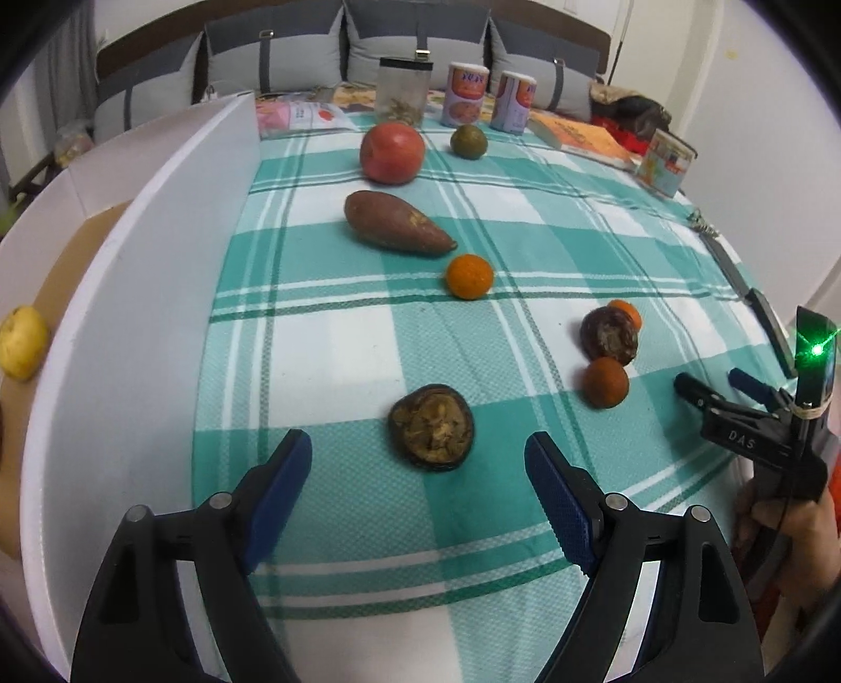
Smaller in real life: the green citrus or the dull orange tangerine at (606, 382)?

the dull orange tangerine

camera fixed. does the dull orange tangerine at (606, 382) move left or right to get centred horizontally?

left

If a person carried the green citrus to the dull orange tangerine at (606, 382), would they be moving it farther from the camera or closer to the camera?

closer

Looking from the green citrus in the image, is the small tangerine at (469, 276) up or down?

down

If the dark shrivelled fruit at (431, 434) were pushed to the green citrus, would it move closer to the viewer or farther from the viewer?

farther

When the green citrus is moved to the dull orange tangerine at (606, 382), does it go right or left in the photo?

right

Assuming the dark shrivelled fruit at (431, 434) stays put, should the sweet potato be carried down or up in the picture to reach it?

down

in the photo, does the small tangerine at (469, 276) have to go down or up to get to the red apple?

up

